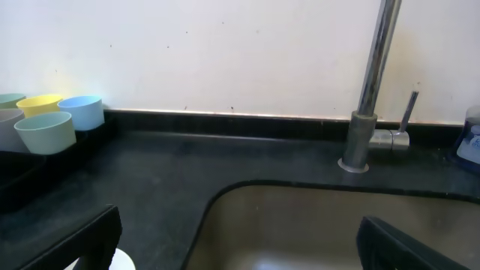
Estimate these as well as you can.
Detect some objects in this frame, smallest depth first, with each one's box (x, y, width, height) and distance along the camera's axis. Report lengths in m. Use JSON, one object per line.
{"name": "black tray", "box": [0, 116, 117, 96], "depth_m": 0.337}
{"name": "metal faucet", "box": [338, 0, 80, 173], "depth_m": 0.375}
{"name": "light green cup", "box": [14, 112, 62, 42], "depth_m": 0.377}
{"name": "kitchen sink", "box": [184, 185, 296, 85], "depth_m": 0.395}
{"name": "clear plastic bottle", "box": [451, 106, 29, 66], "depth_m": 0.406}
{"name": "blue cup", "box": [58, 95, 46, 36], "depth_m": 0.465}
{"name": "yellow cup", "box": [16, 94, 46, 24], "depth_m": 0.473}

